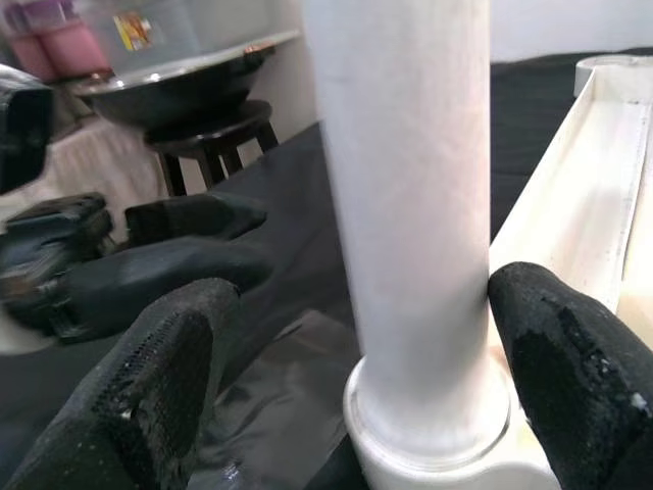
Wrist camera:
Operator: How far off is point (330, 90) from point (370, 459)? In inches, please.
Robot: about 3.7 inches
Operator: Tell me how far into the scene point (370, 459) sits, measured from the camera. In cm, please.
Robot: about 11.0 centimeters
